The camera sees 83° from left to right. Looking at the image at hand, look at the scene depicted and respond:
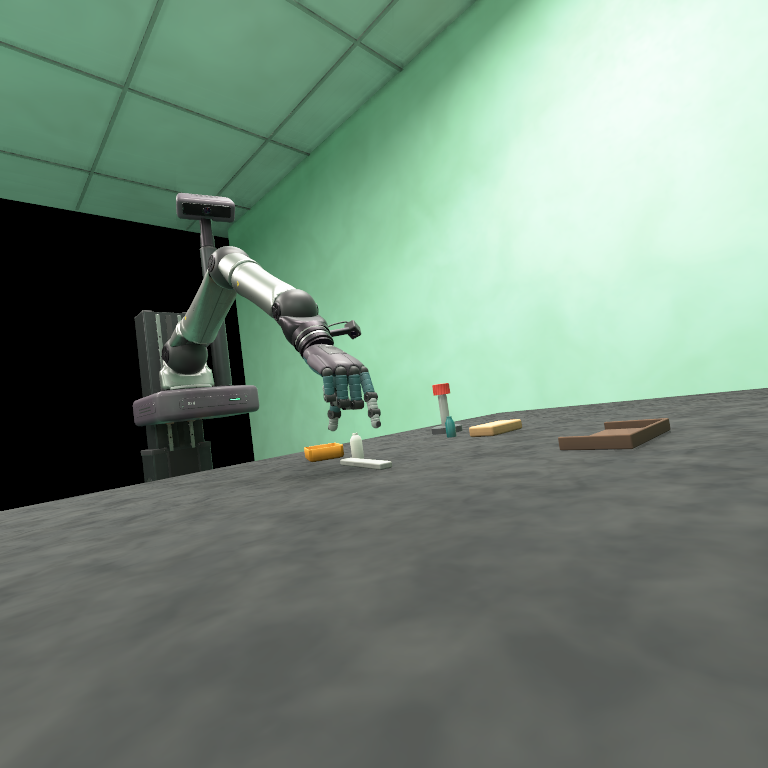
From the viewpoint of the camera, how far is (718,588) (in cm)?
17.3

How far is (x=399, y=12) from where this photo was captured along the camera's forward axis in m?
2.236

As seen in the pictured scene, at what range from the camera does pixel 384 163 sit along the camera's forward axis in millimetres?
2767

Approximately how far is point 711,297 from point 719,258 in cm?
14.0

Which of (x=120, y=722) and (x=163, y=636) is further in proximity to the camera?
(x=163, y=636)

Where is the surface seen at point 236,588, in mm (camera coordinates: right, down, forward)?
(-82, 114, 242)

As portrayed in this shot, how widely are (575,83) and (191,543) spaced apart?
7.681 ft

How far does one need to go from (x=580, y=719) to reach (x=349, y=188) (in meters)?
3.266

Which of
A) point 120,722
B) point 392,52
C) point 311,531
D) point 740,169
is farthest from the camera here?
point 392,52

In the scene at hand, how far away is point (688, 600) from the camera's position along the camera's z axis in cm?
16.7

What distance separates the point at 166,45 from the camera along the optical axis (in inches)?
88.43

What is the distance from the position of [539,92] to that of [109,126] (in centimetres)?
258.6

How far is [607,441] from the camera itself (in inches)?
21.01

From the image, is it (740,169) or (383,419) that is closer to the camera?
(740,169)

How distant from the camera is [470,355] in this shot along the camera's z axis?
2.384 m

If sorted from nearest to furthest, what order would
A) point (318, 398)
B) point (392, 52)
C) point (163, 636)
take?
point (163, 636), point (392, 52), point (318, 398)

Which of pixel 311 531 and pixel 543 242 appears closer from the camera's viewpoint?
pixel 311 531

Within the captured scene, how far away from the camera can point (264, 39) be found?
90.08 inches

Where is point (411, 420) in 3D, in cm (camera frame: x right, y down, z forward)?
(17.3, 23.0, 273.4)

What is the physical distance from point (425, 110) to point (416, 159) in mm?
261

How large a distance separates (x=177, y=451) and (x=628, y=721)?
1353mm

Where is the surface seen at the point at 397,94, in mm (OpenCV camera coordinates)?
(83, -1770, 2651)

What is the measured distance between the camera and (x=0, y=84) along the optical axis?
2347 millimetres
